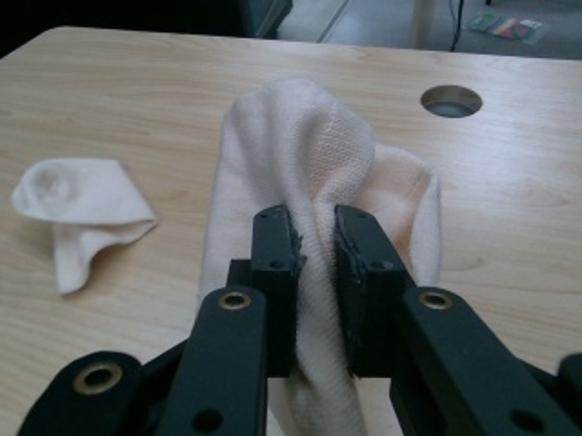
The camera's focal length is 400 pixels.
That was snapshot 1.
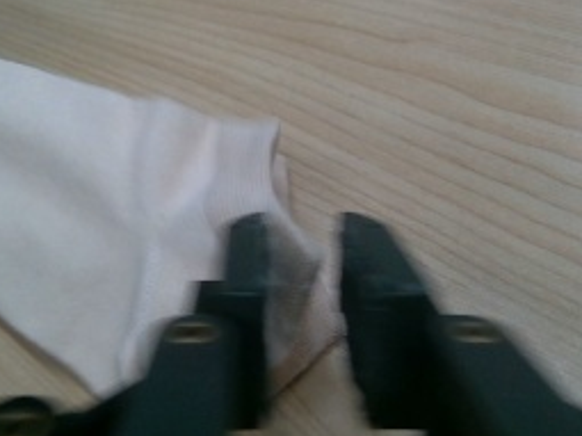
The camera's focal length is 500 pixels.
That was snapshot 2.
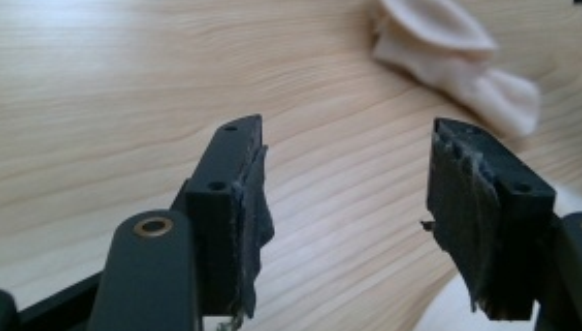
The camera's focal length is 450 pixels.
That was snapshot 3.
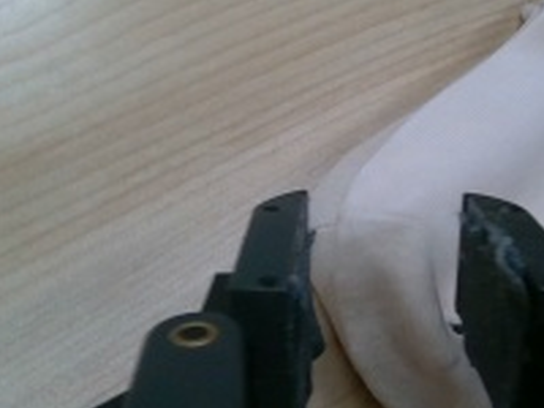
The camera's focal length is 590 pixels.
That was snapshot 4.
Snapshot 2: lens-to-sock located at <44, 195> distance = 17 centimetres
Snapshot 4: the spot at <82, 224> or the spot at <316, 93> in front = The spot at <82, 224>
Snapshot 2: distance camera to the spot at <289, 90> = 19 centimetres
